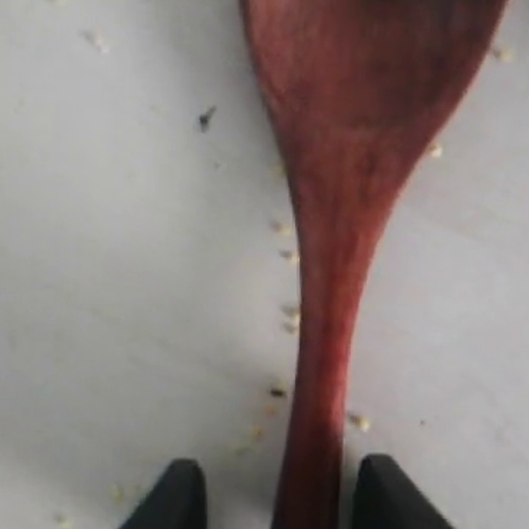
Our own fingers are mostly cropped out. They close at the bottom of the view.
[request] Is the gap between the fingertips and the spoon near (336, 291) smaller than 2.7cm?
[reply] No
